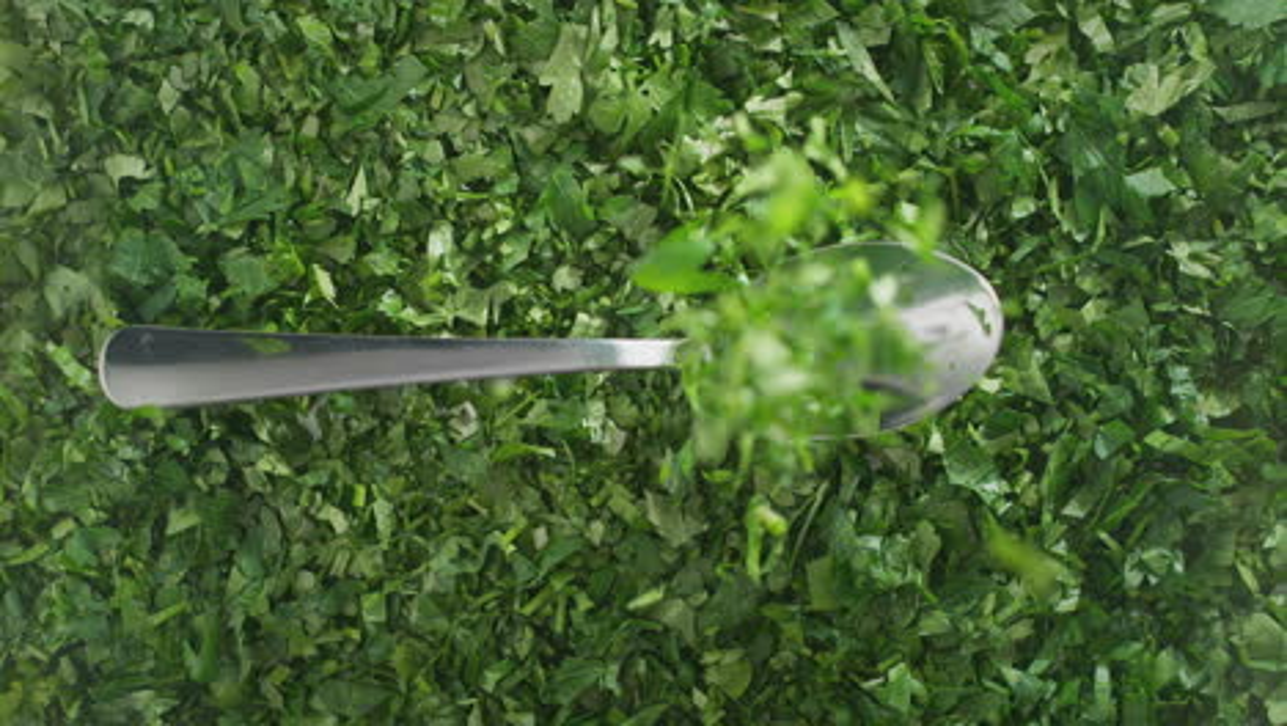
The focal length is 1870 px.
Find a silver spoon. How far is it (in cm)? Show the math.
Position in the image: (397, 358)
Endpoints: (100, 375), (999, 325)
Size in pixels = sqrt((999 - 100)^2 + (375 - 325)^2) = 900 px
Real size ≈ 16.8 cm
Distance from the camera = focal length * real size / size in pixels = 1870 * 16.8 / 900 = 34.9 cm
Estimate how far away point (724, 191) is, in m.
0.362
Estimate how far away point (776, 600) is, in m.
0.362
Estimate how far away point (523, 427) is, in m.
0.362
